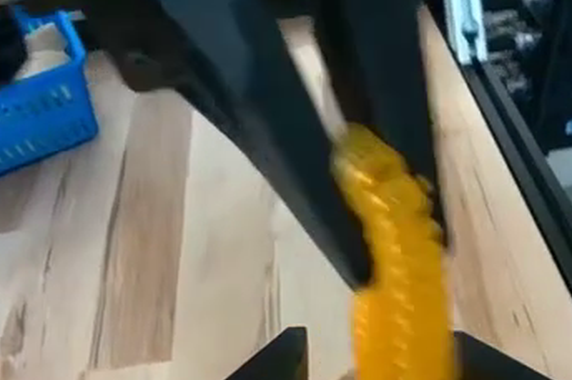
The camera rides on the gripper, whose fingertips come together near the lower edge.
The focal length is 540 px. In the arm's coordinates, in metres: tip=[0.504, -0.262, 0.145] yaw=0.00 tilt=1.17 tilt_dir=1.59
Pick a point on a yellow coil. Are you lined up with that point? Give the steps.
Yellow coil: at (404, 344)
Spot straight below the gripper: (374, 361)
Offset right in the image: about 0.005 m
Offset up in the image: about -0.009 m (measured parallel to the ground, though from here the point appears above the landing spot)
Image right, in the arm's axes = (cos(yaw), sin(yaw)) = (cos(0.00), sin(0.00)) = (1.000, 0.000)
Image up, in the arm's axes = (-sin(yaw), cos(yaw)) = (0.000, 1.000)
Move = offset right * image right + offset up * image up = 0.005 * (1.000, 0.000) + (-0.009) * (0.000, 1.000) = (0.005, -0.009) m
Goal = tip + move = (0.504, -0.262) + (0.005, -0.009) = (0.509, -0.271) m
Length of the move = sqrt(0.005^2 + (-0.009)^2) = 0.010 m
Lined up (within 0.02 m)? 0.010 < 0.02, so yes
